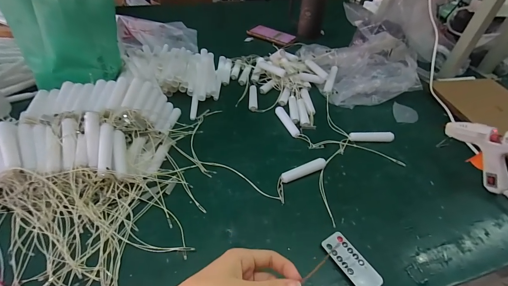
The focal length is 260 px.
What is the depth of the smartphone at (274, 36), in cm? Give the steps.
Opposite edges: (250, 29), (292, 42)
Actual size across the view: about 15.0 cm
Apparent size = sqrt((292 - 250)^2 + (42 - 29)^2) = 44 px
Distance from the camera = focal length * actual size / apparent size = 260 * 15.0 / 44 = 88.6 cm
